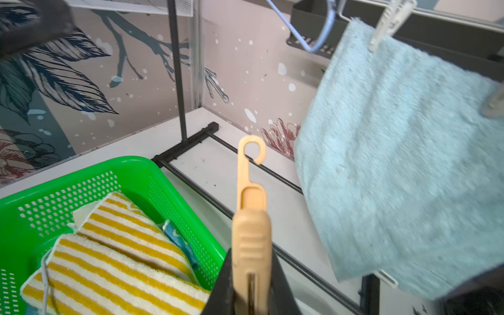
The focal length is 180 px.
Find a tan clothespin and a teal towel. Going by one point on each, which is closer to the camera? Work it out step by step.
Tan clothespin: pixel (244, 223), depth ≈ 6.3 cm
Teal towel: pixel (399, 150), depth ≈ 23.3 cm
Comparison: 6.3 < 23.3
Closer: tan clothespin
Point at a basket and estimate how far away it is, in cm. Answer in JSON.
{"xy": [46, 217], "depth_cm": 30.7}
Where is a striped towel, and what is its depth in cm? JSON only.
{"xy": [118, 269], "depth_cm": 25.4}
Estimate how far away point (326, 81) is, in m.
0.328
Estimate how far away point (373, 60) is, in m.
0.255
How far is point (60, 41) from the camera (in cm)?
40.6
